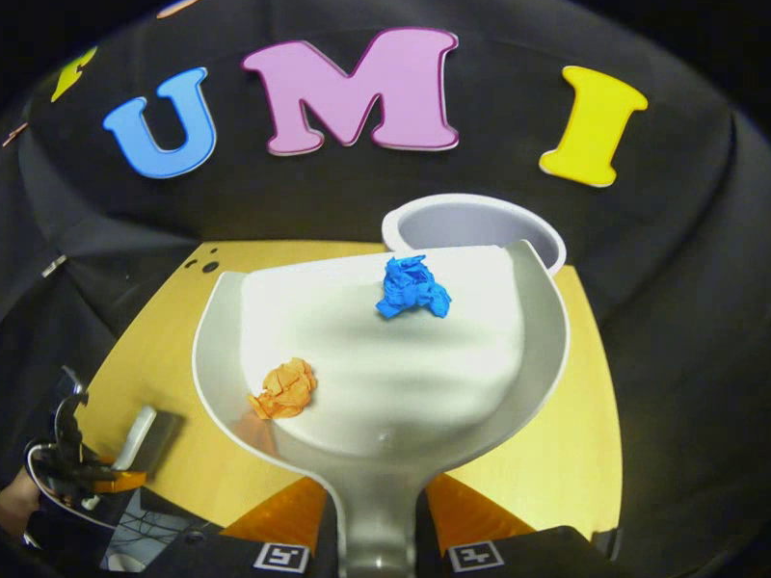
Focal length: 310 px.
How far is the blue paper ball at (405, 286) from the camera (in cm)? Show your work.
Physical size ≈ 3.5 cm
Opposite edges: (382, 287), (442, 286)
Size in the image = √((442 − 382)² + (287 − 286)²) = 60 px
Distance from the camera = focal length × physical size / size in the image = 310 × 3.5 / 60 = 18.1 cm
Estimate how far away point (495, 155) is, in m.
0.306
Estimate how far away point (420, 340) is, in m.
0.172
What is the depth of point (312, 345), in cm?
18.3
